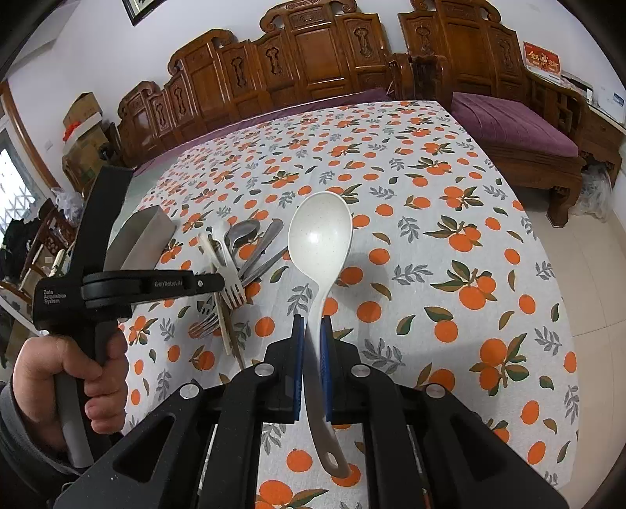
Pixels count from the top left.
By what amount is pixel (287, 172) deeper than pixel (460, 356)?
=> About 23.1 centimeters
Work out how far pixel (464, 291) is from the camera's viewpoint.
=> About 18.8 centimeters
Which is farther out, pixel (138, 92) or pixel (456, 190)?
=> Pixel (138, 92)
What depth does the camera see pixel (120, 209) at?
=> About 12.2 centimeters
